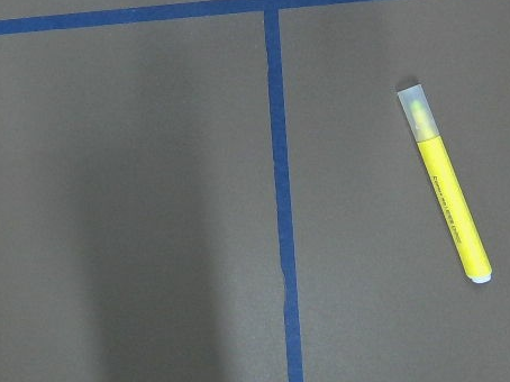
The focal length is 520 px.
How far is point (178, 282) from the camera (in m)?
0.360
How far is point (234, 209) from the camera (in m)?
0.356
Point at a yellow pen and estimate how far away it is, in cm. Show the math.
Location: (473, 257)
Endpoints: (408, 88), (483, 282)
Apparent size = √((483 − 408)² + (282 − 88)²) = 208 px
True size ≈ 13.4 cm
Depth = focal length × true size ÷ apparent size = 520 × 13.4 ÷ 208 = 33.5 cm
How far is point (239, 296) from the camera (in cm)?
35.7
